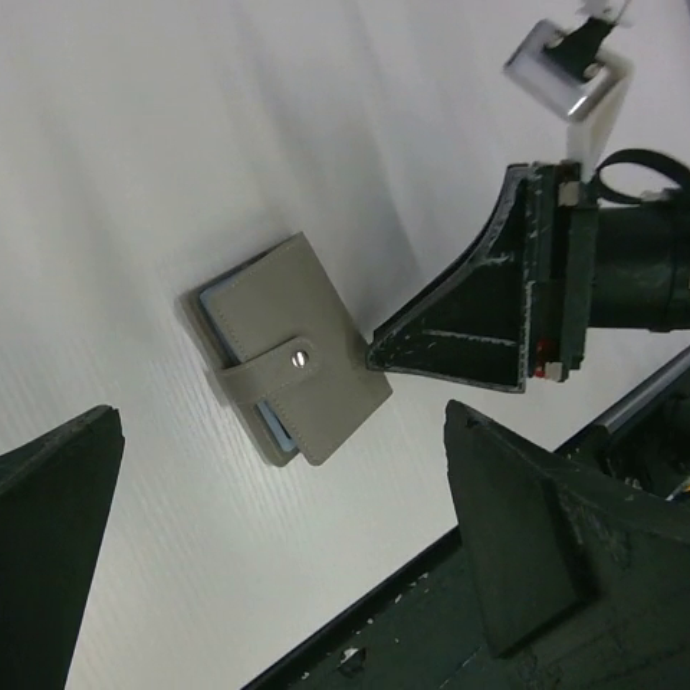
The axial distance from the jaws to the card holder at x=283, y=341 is 11 centimetres.
